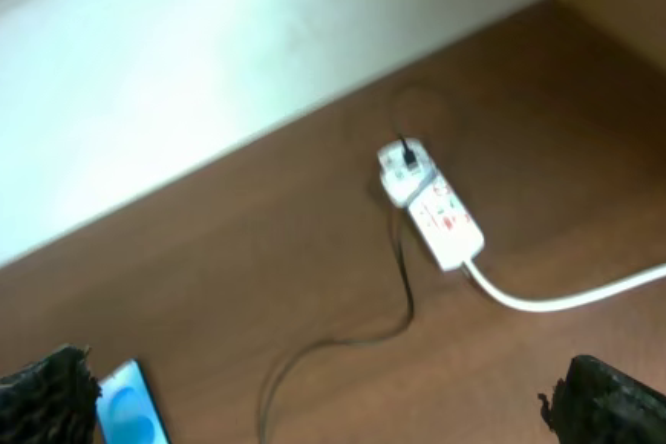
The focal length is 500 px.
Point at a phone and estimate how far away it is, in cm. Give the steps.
Pixel: (138, 443)
Edge pixels: (102, 432), (155, 411)
Apparent size = √((155 − 102)² + (432 − 411)²) = 57 px
True size ≈ 7.6 cm
Depth = focal length × true size / apparent size = 500 × 7.6 / 57 = 66.7 cm
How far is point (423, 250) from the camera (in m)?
0.660
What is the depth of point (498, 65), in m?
0.824
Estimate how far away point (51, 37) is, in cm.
65.7
